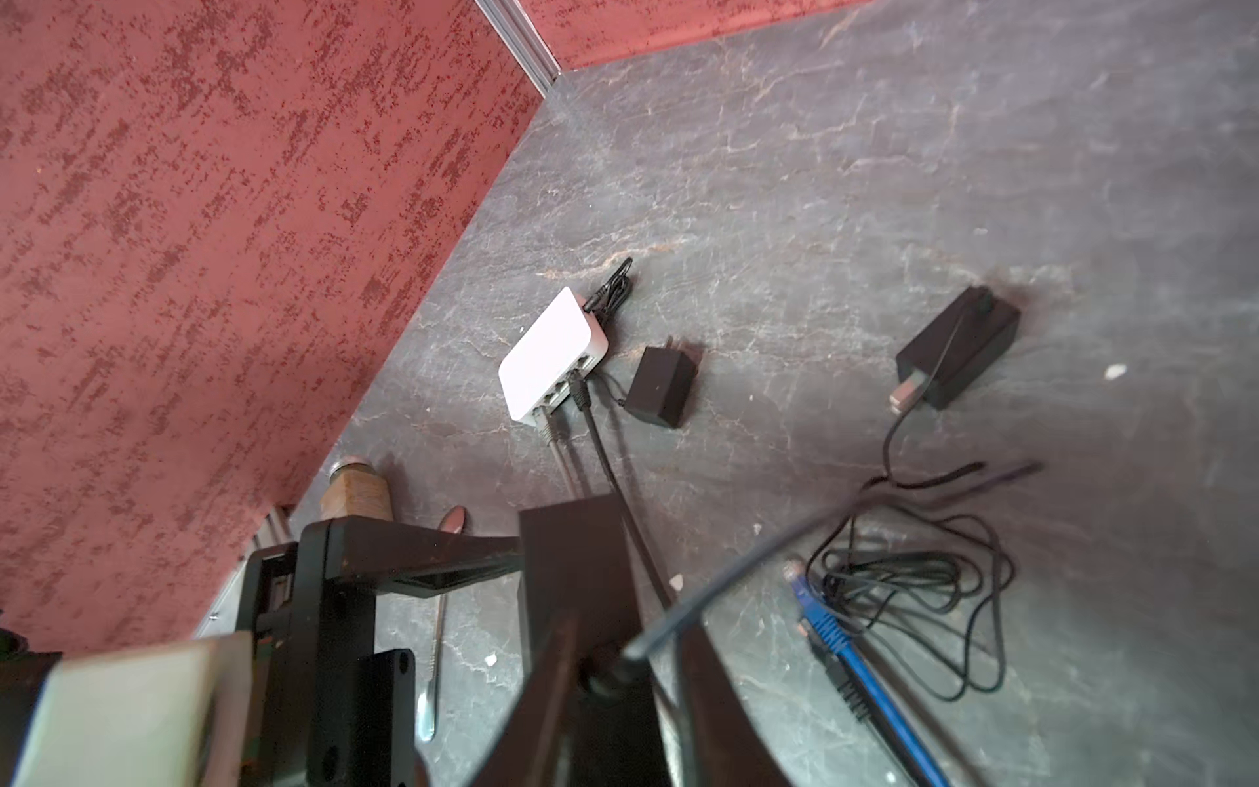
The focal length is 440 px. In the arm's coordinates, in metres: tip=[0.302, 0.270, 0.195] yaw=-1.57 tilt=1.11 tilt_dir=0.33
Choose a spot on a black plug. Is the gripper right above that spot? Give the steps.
Black plug: at (968, 337)
Where the gripper would land: (633, 636)
Offset right in the image ≈ 0.108 m
Offset up in the image ≈ 0.122 m
Image right, in the arm's axes = (cos(yaw), sin(yaw)) = (cos(-1.57), sin(-1.57)) = (0.001, -1.000)
Image up, in the arm's axes = (-sin(yaw), cos(yaw)) = (1.000, 0.001)
Move = offset right · image right + offset up · image up = 0.108 · (0.001, -1.000) + 0.122 · (1.000, 0.001) = (0.122, -0.108) m
Goal = tip + move = (0.302, 0.270) + (0.122, -0.108) = (0.424, 0.162) m
Distance to move = √(0.122² + (-0.108)²) = 0.163 m
Lined up (within 0.02 m)? 0.163 ≥ 0.02, so no
